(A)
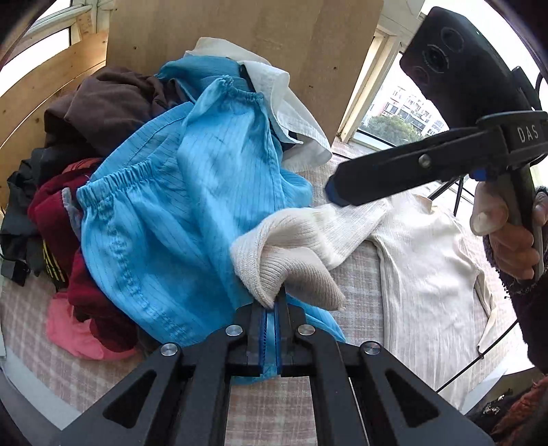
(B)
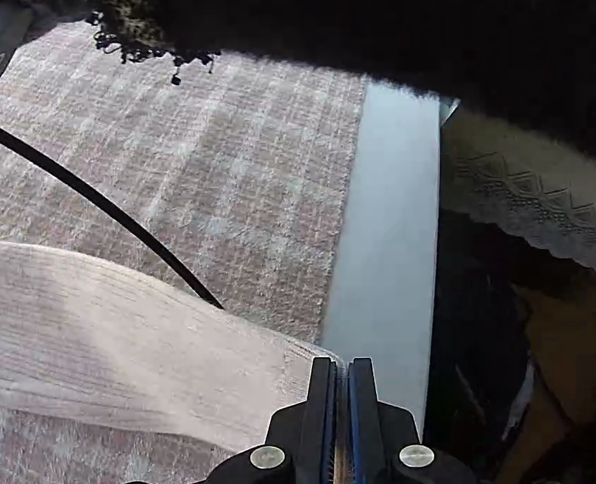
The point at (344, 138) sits 317 mm from the camera.
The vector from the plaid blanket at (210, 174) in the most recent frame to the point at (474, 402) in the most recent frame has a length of 473 mm.
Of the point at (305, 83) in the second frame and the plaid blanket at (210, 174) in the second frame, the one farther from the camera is the point at (305, 83) in the second frame.
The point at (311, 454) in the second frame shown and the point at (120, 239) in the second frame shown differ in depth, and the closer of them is the point at (311, 454) in the second frame shown.
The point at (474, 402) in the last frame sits 527 mm from the camera.
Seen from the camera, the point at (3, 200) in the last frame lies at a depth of 224 mm.
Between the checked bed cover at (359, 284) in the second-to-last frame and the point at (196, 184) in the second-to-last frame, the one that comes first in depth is the point at (196, 184) in the second-to-last frame.
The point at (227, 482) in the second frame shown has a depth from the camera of 68 mm.
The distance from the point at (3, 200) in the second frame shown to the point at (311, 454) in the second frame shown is 247 mm.
